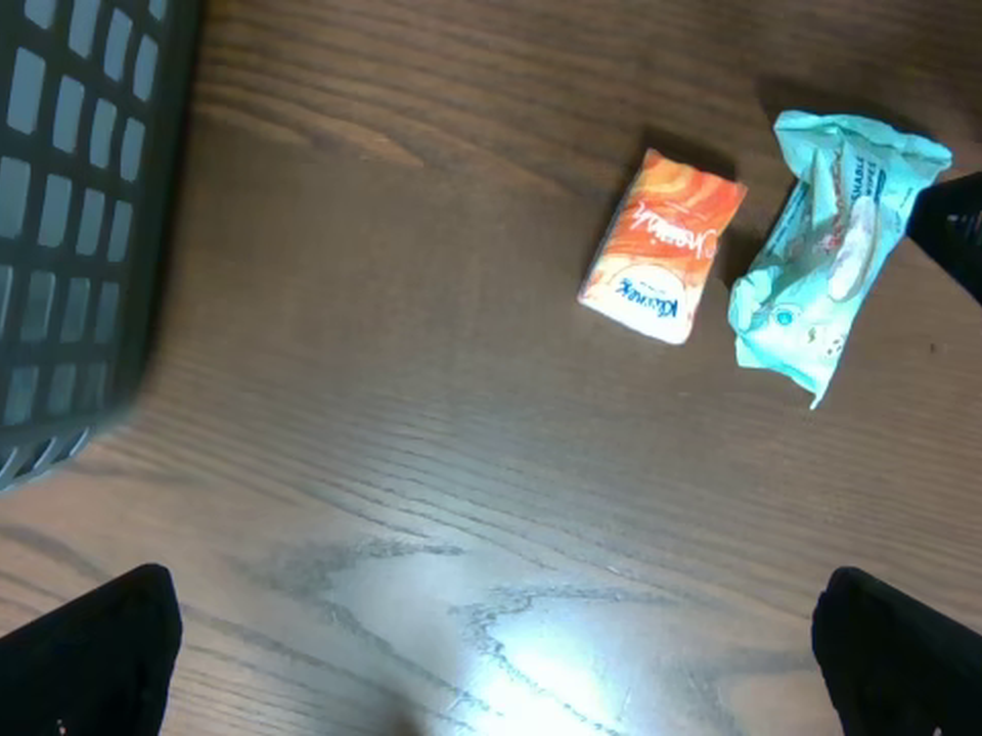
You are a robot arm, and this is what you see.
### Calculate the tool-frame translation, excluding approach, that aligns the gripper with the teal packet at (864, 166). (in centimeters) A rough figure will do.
15 cm to the right, then 3 cm up

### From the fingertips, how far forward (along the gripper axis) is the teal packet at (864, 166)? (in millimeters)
208 mm

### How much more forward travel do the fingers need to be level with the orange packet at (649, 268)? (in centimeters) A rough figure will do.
21 cm

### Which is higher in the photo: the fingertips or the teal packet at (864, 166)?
the teal packet at (864, 166)

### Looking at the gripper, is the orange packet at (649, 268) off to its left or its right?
right

